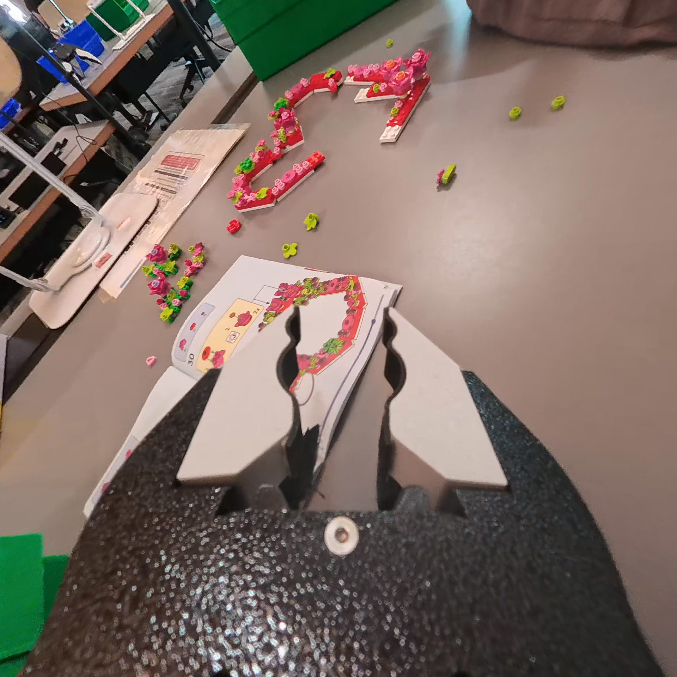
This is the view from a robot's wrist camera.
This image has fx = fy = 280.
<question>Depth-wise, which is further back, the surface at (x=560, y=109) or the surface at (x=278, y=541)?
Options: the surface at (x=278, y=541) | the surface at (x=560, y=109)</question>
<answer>the surface at (x=560, y=109)</answer>
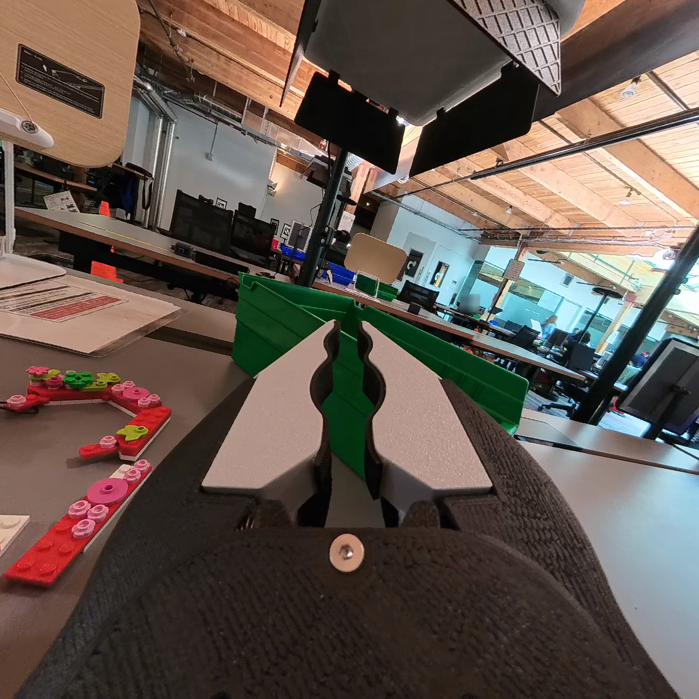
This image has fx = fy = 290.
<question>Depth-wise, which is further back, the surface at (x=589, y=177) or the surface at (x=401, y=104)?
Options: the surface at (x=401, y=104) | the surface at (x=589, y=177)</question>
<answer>the surface at (x=589, y=177)</answer>
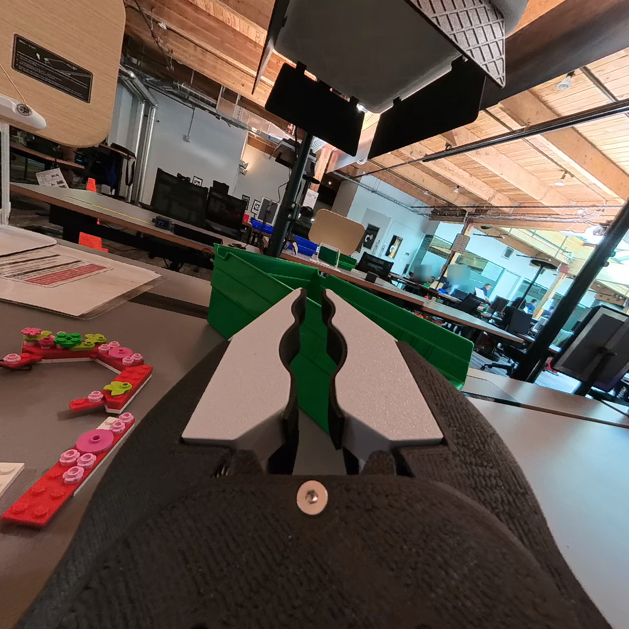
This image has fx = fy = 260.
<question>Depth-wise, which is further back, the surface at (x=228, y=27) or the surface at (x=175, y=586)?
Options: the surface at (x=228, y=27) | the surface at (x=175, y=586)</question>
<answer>the surface at (x=228, y=27)</answer>
